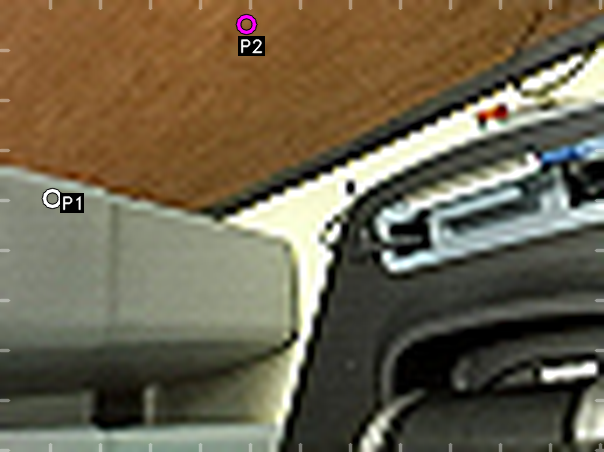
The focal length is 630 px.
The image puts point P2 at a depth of 1373 millimetres.
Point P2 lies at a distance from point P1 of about 664 millimetres.
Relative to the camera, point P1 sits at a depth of 881 millimetres.
